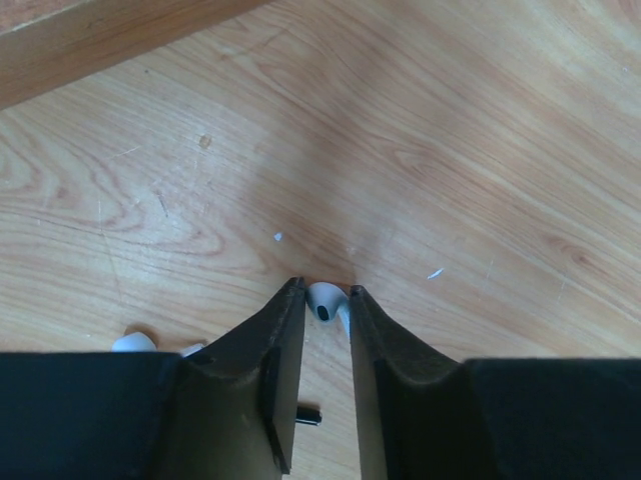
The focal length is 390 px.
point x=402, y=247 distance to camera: 0.15 m.
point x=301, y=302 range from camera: 0.13 m.
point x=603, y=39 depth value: 0.14 m.
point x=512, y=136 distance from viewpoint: 0.14 m.
